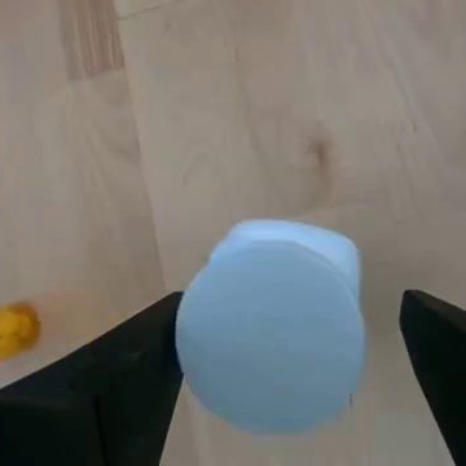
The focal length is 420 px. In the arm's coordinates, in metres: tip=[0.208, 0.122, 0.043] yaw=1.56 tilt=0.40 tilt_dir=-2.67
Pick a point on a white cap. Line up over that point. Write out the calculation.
White cap: pixel (271, 324)
Going straight down, the gripper lands at: (294, 306)
Gap right in the image ≈ -0.001 m
Gap up in the image ≈ 0.001 m
Image right, in the arm's axes = (cos(yaw), sin(yaw)) = (cos(1.56), sin(1.56)) = (0.011, 1.000)
Image up, in the arm's axes = (-sin(yaw), cos(yaw)) = (-1.000, 0.011)
Move = gap right × image right + gap up × image up = -0.001 × (0.011, 1.000) + 0.001 × (-1.000, 0.011) = (-0.001, -0.001) m
Target = tip + move = (0.208, 0.122) + (-0.001, -0.001) = (0.207, 0.121) m
Length of the move = √((-0.001)² + (-0.001)²) = 0.001 m
Lined up to begin with (within 0.02 m)? 0.001 < 0.02, so yes
